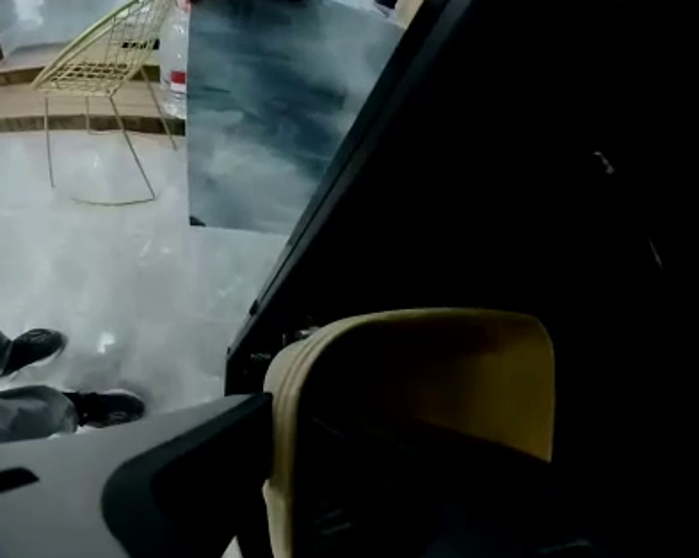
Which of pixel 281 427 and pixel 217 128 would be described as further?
pixel 217 128

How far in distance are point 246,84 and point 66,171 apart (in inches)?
36.83

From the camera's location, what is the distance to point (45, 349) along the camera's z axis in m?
0.448

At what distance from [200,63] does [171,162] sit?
2.290 feet

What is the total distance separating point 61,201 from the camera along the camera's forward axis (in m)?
0.623

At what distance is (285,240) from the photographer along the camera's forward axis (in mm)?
1010

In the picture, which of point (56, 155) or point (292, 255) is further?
point (56, 155)

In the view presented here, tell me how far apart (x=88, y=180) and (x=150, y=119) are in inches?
15.44

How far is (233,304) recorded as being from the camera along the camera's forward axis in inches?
32.58

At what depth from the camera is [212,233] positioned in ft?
2.903

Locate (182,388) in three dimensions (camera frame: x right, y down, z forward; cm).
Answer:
(-47.6, 33.3, 66.1)

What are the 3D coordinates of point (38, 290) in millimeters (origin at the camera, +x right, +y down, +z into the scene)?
(-971, 49, 502)

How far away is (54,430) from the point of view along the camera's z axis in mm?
305

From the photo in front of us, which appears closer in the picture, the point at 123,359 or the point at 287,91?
the point at 287,91

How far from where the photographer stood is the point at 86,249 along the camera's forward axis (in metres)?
0.632

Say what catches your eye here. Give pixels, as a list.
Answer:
- container (424,377)

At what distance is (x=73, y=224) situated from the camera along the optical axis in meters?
0.630

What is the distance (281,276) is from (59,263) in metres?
0.942
